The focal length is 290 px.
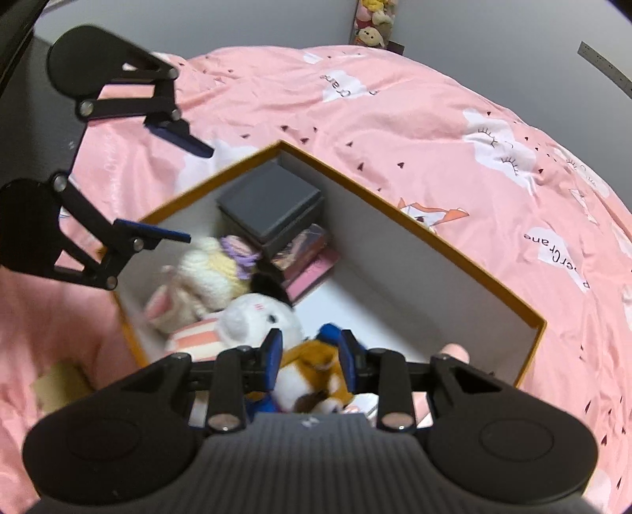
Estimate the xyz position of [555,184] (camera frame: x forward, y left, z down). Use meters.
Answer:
(0.498, -0.570, -0.188)

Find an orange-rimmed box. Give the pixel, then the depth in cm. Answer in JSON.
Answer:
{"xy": [395, 216], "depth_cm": 22.3}

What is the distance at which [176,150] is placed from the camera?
14.17 inches

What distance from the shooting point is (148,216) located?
0.227 meters

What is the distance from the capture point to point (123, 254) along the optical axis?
0.141 m

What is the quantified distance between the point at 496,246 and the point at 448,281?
228 millimetres

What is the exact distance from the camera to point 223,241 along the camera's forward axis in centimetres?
25.2

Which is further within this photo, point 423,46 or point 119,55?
point 423,46

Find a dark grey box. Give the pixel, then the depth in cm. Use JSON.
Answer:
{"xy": [271, 200], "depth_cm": 25.7}

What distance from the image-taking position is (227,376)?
0.249 feet

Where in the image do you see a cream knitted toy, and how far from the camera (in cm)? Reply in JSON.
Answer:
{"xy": [205, 269], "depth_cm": 23.4}

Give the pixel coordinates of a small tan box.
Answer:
(59, 386)

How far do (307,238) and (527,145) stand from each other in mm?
596

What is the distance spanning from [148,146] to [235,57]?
1.338 feet

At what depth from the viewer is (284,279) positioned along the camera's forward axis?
27.1 cm

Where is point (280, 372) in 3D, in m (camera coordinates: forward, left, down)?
(0.187, 0.021, 0.072)

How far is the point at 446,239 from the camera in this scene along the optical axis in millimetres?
359

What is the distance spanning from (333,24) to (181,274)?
1.997m

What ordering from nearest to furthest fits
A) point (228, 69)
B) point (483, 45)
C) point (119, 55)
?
point (119, 55) → point (228, 69) → point (483, 45)

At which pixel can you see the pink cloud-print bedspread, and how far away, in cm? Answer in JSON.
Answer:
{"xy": [435, 138], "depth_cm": 49.1}

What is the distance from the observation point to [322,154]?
44.9cm

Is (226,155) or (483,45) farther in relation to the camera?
(483,45)
